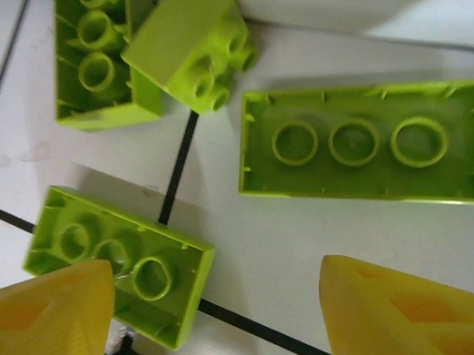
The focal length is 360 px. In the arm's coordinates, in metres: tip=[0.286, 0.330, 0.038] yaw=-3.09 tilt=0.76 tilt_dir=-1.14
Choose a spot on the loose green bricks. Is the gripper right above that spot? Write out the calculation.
Loose green bricks: at (366, 142)
Spot straight below the gripper: (239, 267)
Offset right in the image ≈ 0.041 m
Offset up in the image ≈ 0.035 m
Image right, in the arm's axes = (cos(yaw), sin(yaw)) = (cos(-3.09), sin(-3.09)) = (-0.999, -0.052)
Image up, in the arm's axes = (-sin(yaw), cos(yaw)) = (0.052, -0.999)
Move = offset right × image right + offset up × image up = 0.041 × (-0.999, -0.052) + 0.035 × (0.052, -0.999) = (-0.039, -0.037) m
New position = tip + move = (0.286, 0.330) + (-0.039, -0.037) = (0.247, 0.293) m
Distance to move = √((-0.039)² + (-0.037)²) = 0.054 m
Lined up (within 0.02 m)? 0.054 ≥ 0.02, so no
